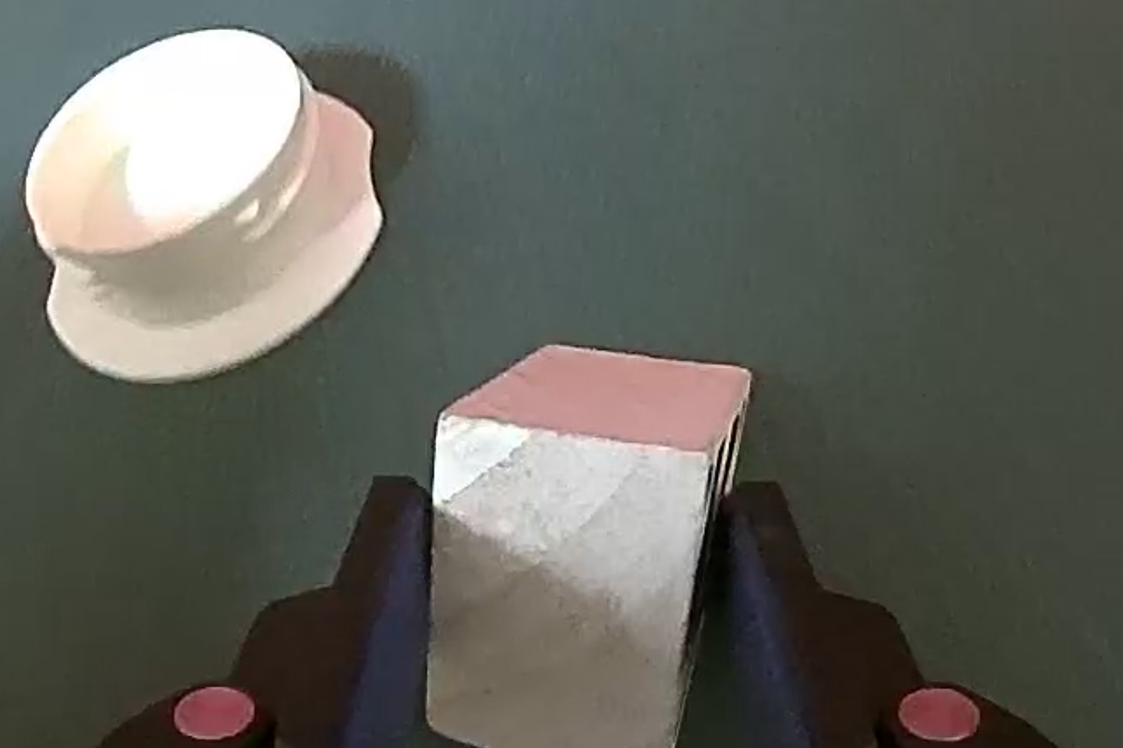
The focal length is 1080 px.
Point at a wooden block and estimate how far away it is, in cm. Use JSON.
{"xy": [579, 476], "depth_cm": 11.1}
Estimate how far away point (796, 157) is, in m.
0.171
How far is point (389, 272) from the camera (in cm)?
16.8
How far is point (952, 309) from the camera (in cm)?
14.7
